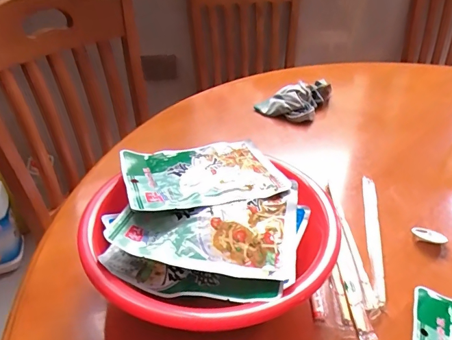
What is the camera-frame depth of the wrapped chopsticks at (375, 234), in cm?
43.1
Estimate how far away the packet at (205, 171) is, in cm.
39.2
